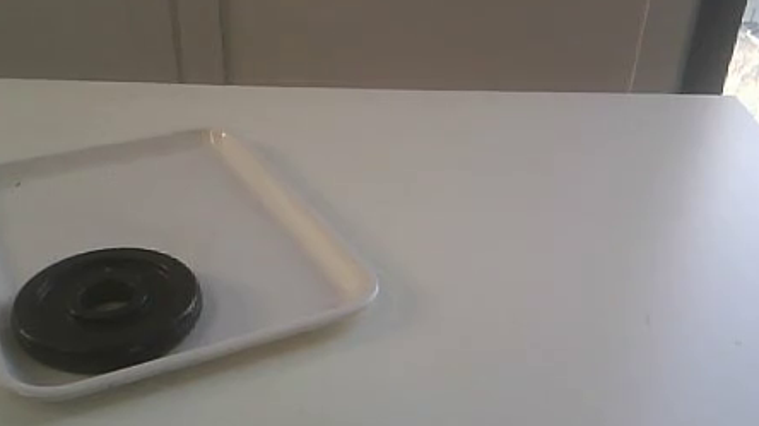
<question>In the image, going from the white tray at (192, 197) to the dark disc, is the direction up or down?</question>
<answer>Down</answer>
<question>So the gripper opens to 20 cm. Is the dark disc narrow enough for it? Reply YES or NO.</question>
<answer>YES</answer>
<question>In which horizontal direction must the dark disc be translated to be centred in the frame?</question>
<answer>Right</answer>
